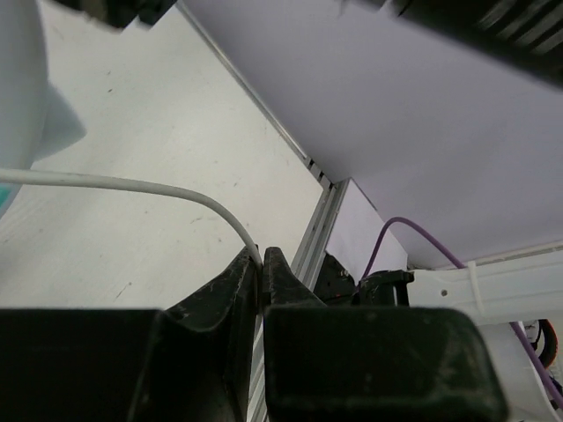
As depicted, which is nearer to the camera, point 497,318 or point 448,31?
point 448,31

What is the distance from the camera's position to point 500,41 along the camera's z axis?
7.6cm

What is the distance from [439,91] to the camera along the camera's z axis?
51.4 cm

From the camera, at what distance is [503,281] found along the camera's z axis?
0.32 m

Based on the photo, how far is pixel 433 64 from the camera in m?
0.49

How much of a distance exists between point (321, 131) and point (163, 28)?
11.64 inches

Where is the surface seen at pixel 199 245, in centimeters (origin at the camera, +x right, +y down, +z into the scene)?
(-8.9, 3.8, 37.5)

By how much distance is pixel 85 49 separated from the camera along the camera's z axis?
1.155 feet

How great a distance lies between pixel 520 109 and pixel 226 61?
43.5 cm

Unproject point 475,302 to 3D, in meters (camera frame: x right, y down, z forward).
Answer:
(0.185, 0.088, 0.331)

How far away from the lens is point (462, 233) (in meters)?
0.67

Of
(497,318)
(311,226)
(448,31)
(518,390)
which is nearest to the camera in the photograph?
(448,31)

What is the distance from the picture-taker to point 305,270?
0.51 m

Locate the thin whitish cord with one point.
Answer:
(131,184)

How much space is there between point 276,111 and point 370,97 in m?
0.16

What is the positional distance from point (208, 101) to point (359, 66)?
0.23 metres

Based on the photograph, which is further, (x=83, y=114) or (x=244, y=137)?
(x=244, y=137)

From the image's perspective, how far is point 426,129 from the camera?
55.8 centimetres
